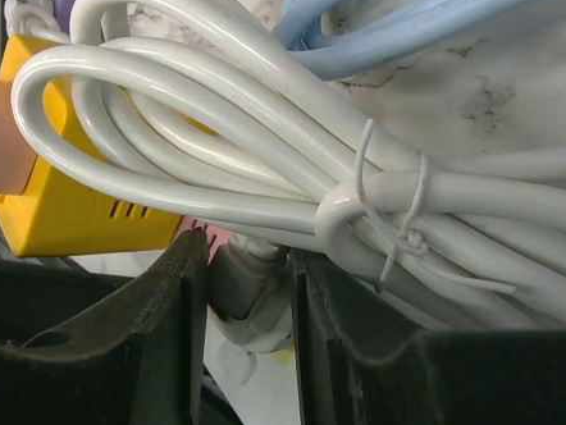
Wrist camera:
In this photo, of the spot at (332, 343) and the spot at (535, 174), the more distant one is the spot at (535, 174).
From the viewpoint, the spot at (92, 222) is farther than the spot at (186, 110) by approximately 7.0 cm.
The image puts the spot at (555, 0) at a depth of 12.1 cm.
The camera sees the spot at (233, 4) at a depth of 10.5 cm.
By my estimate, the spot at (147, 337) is 7.3 cm from the camera.
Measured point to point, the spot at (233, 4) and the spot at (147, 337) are 7.1 cm apart.
